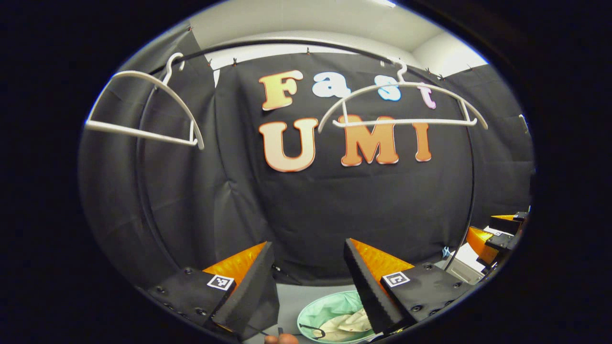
- I'd like to know the distance between the point at x=211, y=132 and the point at x=343, y=235. Report lengths in cm. Just the number.
= 109.9
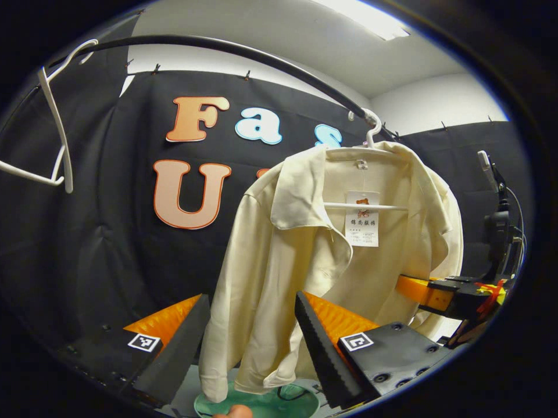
- I'd like to know the distance between the point at x=159, y=121 and the cream shirt seen at x=334, y=244. Report lengths in cm. Just the number.
= 90.5
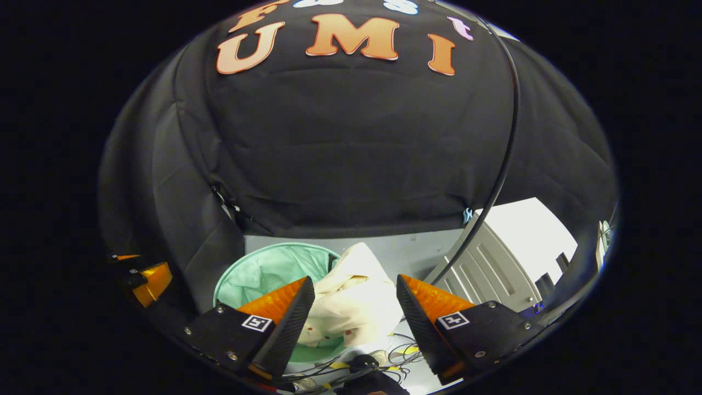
- I'd like to know the distance between the point at x=268, y=91 and the point at x=343, y=151. Report lengths in cm. Just the number.
= 43.7
